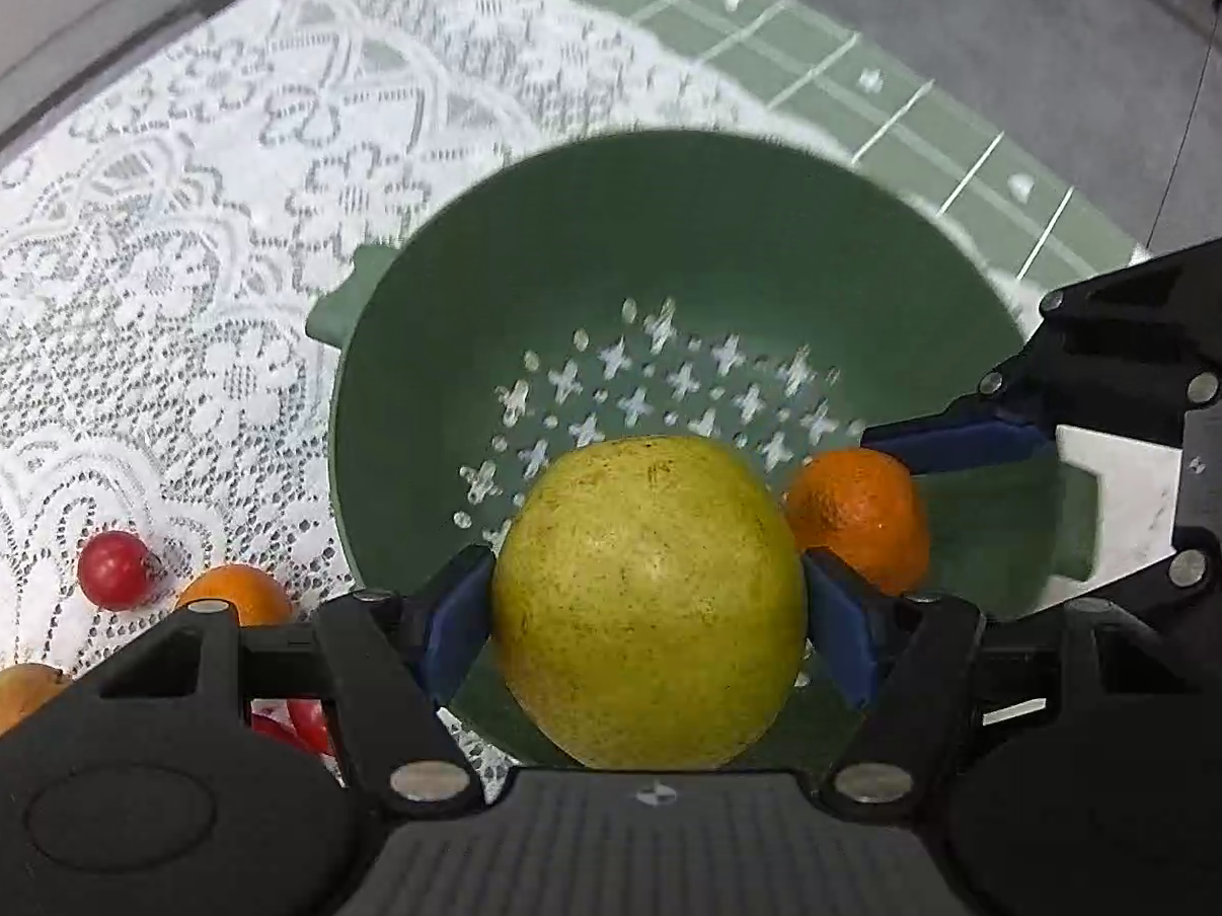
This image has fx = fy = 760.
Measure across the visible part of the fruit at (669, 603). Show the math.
True size ~ 5.8 cm
Edge pixels: (492, 603), (805, 603)
Size in the image = 805 - 492 = 313 px
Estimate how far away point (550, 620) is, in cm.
12.5
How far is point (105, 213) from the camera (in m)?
0.295
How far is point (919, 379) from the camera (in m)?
0.254
